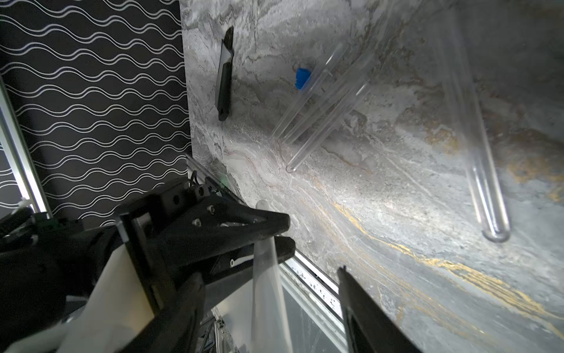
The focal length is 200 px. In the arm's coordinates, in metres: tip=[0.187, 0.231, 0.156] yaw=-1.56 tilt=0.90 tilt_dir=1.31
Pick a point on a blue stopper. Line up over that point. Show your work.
Blue stopper: pixel (302, 74)
Going straight down, the gripper lands at: (397, 204)
Error right in the picture: about -0.119 m
Error up in the picture: about 0.121 m
Picture right, in the arm's axes = (cos(yaw), sin(yaw)) = (cos(-1.56), sin(-1.56)) = (0.011, -1.000)
Picture up, in the arm's axes = (-sin(yaw), cos(yaw)) = (1.000, 0.011)
Move = error right * picture right + error up * picture up = -0.119 * (0.011, -1.000) + 0.121 * (1.000, 0.011) = (0.120, 0.120) m
New position = tip + move = (0.187, 0.231) + (0.120, 0.120) = (0.307, 0.351) m
Length of the move = sqrt(0.120^2 + 0.120^2) = 0.170 m
Lined up already (within 0.02 m)? 0.170 >= 0.02, so no
